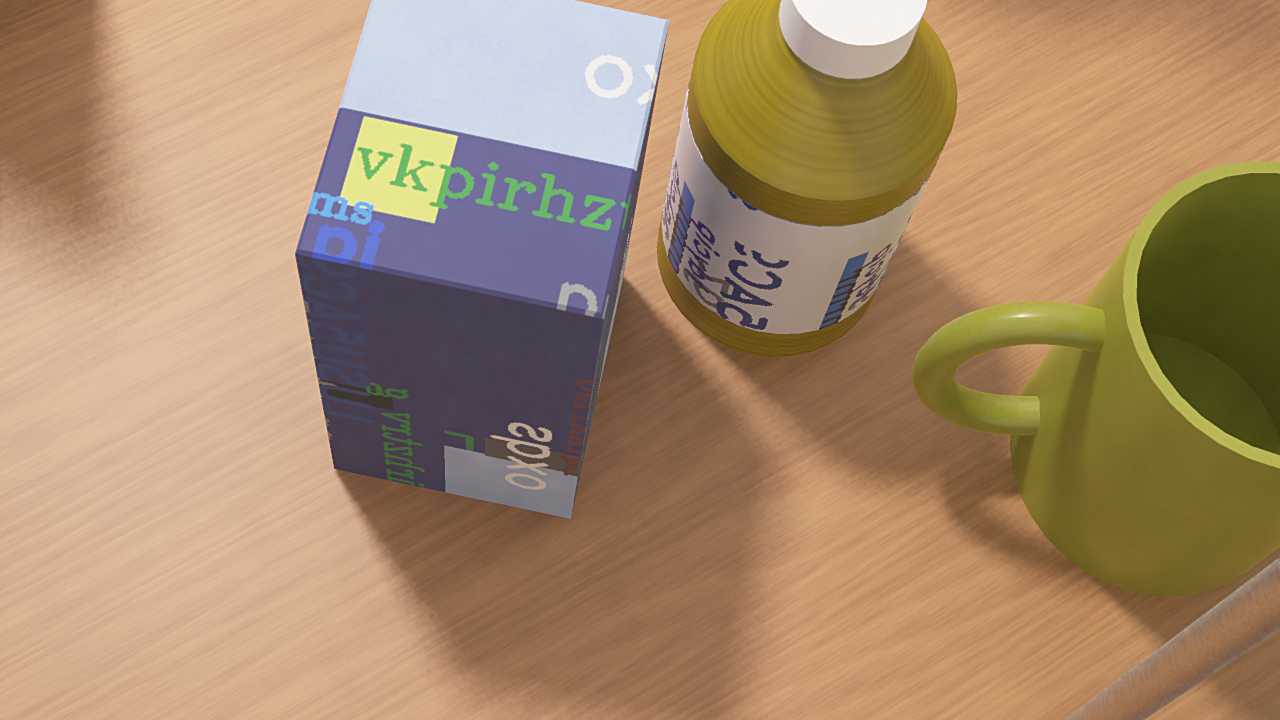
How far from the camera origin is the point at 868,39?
1.273 ft

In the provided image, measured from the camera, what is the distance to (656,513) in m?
0.47

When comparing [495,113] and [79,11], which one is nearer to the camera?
[495,113]

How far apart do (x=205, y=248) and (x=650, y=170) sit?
123 mm

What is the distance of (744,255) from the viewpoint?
1.472 feet

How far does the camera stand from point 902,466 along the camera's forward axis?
19.13 inches

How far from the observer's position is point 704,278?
1.547 ft

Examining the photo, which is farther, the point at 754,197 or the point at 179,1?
the point at 179,1

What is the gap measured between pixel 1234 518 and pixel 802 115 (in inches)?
5.34

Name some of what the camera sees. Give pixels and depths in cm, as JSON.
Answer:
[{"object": "bottle", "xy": [800, 166], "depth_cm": 41.2}, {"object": "box", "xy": [477, 240], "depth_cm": 36.4}]

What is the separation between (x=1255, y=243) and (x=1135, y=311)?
66 mm

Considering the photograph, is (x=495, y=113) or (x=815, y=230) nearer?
(x=495, y=113)

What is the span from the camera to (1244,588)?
326 mm

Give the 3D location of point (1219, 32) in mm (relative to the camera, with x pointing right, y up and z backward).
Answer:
(173, 98, -551)

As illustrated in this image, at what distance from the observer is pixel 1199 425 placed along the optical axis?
0.40m

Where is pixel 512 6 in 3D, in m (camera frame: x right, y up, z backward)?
(-0.027, 0.074, -0.387)

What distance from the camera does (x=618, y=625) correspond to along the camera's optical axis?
46.2 cm

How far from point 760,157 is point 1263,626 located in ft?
0.50
